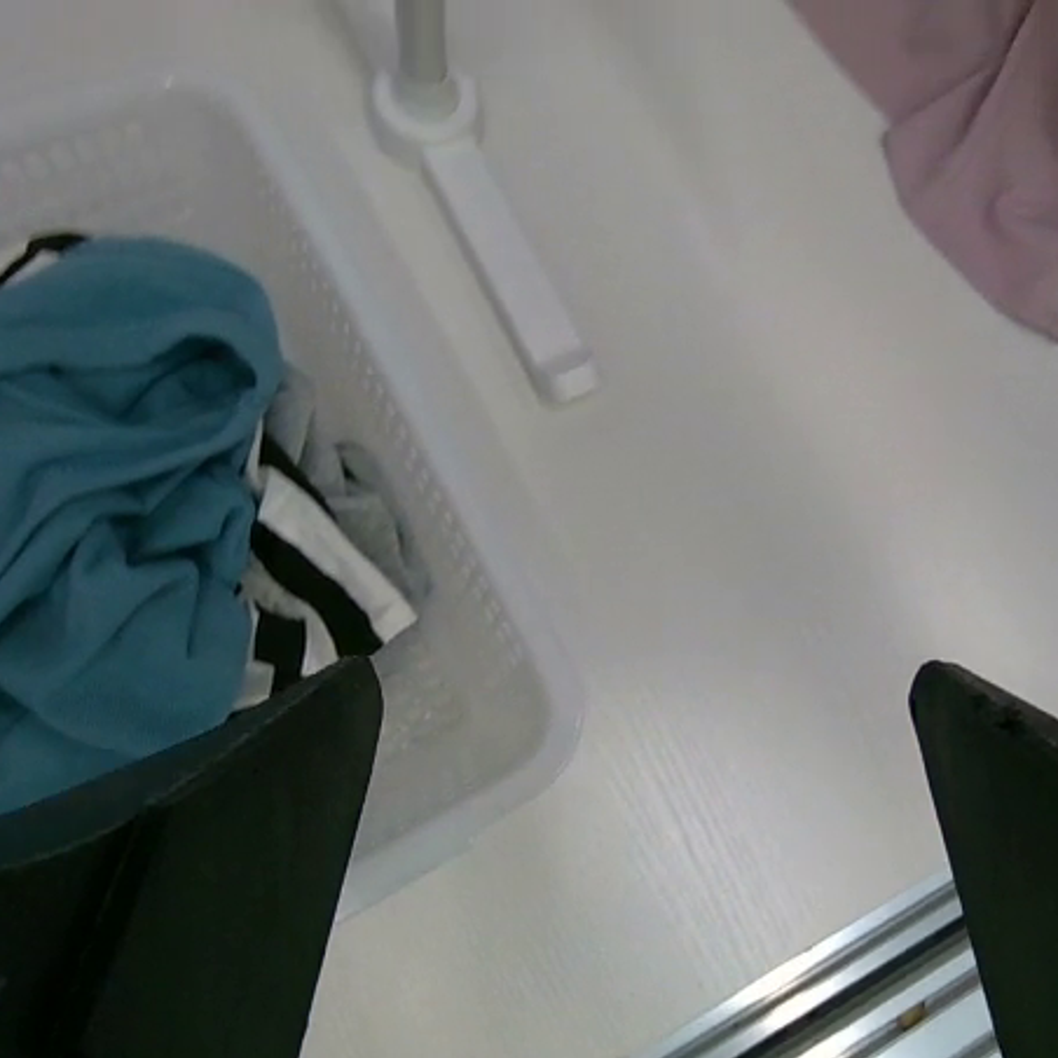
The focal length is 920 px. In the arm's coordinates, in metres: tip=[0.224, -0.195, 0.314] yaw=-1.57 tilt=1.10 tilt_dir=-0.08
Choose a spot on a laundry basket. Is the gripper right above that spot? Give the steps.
Laundry basket: at (186, 162)
Where the gripper would land: (572, 740)
Gap right in the picture ~ -0.183 m
Gap up in the picture ~ 0.253 m
Picture right, in the arm's axes = (cos(yaw), sin(yaw)) = (cos(-1.57), sin(-1.57)) = (0.001, -1.000)
Picture up, in the arm's axes = (-sin(yaw), cos(yaw)) = (1.000, 0.001)
Move = gap right * picture right + gap up * picture up = -0.183 * (0.001, -1.000) + 0.253 * (1.000, 0.001) = (0.253, 0.183) m
New position = tip + move = (0.224, -0.195) + (0.253, 0.183) = (0.477, -0.012) m
Distance to move = sqrt(0.253**2 + 0.183**2) = 0.312 m
Lined up (within 0.02 m)? 0.312 >= 0.02, so no
